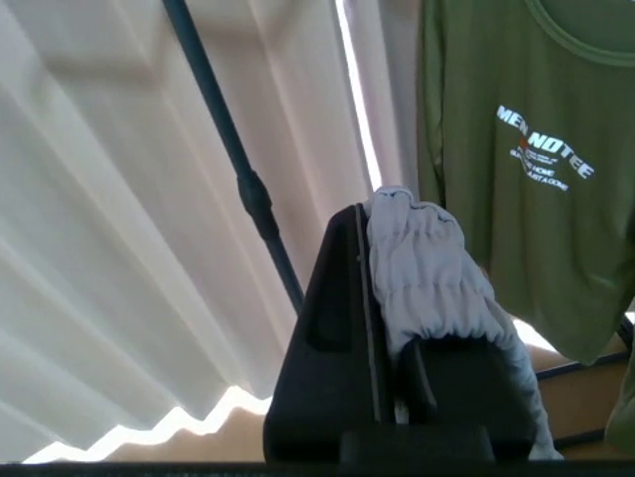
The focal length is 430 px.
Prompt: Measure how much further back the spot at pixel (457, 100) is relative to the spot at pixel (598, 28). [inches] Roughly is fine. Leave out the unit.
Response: 8

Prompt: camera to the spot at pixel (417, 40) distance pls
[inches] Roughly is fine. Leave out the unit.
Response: 24

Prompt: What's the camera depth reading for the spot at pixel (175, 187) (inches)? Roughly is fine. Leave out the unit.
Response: 30

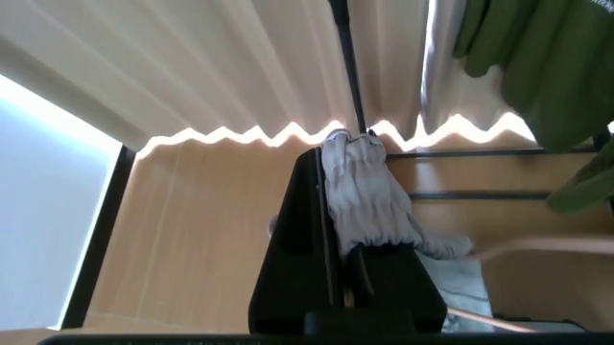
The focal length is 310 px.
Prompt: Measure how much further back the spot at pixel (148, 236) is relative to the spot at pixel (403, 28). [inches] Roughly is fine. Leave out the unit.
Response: 27

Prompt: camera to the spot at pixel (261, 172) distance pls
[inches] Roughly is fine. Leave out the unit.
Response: 55

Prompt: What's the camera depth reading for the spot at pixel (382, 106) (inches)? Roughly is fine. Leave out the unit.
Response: 47

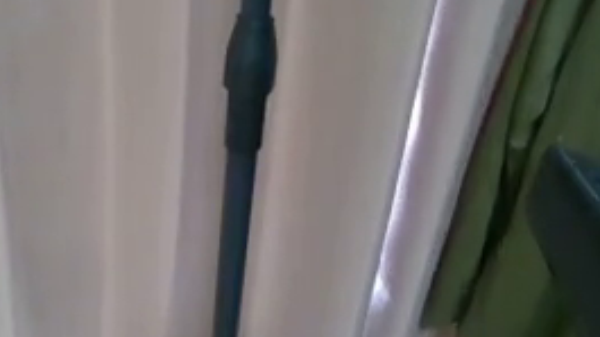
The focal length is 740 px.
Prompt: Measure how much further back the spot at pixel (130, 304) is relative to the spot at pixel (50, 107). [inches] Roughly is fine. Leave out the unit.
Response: 7

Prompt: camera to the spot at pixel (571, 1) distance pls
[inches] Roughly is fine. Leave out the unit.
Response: 27

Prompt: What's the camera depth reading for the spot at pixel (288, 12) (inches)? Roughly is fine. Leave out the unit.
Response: 28

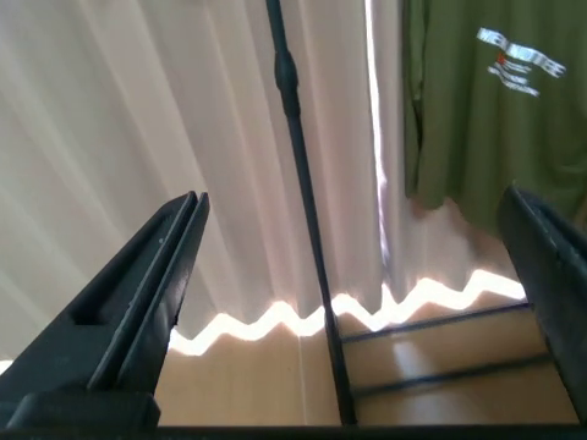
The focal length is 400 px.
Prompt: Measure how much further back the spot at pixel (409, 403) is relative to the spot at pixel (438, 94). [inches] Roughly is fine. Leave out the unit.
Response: 10

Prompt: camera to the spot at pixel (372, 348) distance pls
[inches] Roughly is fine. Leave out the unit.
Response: 46

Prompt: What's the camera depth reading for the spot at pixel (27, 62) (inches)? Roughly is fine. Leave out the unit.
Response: 29

